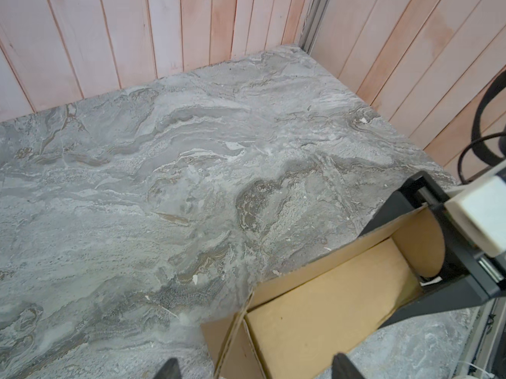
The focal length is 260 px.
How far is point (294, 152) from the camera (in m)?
0.511
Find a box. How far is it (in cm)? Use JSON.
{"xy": [307, 315], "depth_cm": 15.9}
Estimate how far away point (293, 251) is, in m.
0.401
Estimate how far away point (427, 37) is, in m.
0.573
